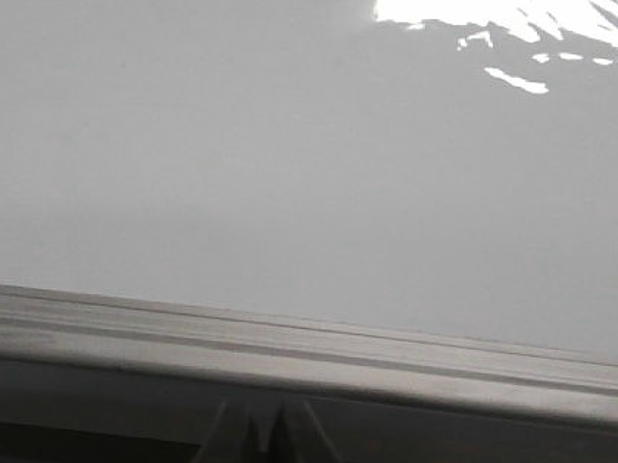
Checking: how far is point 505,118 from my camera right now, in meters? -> That's 0.216 meters.
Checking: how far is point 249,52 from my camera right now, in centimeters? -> 21.6 centimeters, roughly.
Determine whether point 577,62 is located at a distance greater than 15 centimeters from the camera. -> Yes
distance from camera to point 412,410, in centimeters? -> It's 20.2 centimeters away.
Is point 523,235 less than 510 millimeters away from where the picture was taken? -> Yes
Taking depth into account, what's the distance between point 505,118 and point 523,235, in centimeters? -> ~3.5 centimeters
